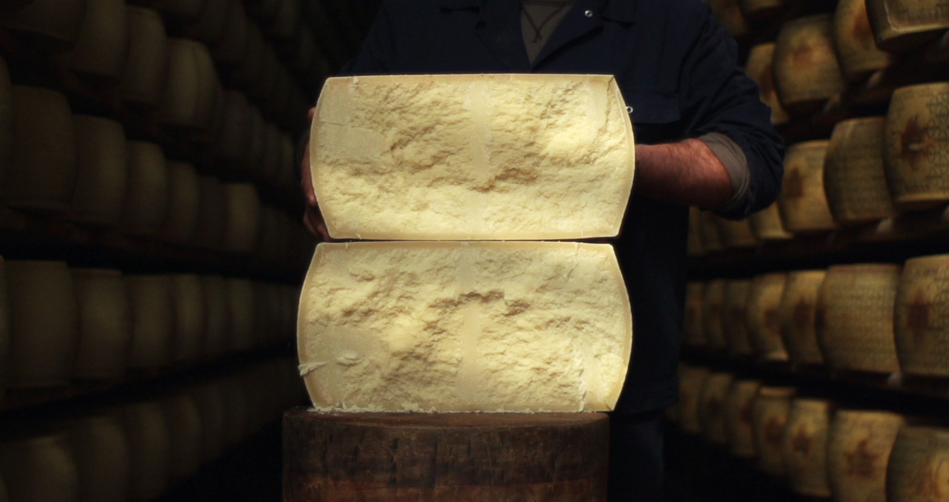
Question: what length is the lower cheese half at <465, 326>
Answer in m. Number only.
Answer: 0.430

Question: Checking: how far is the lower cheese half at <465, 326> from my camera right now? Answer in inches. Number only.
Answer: 83.3

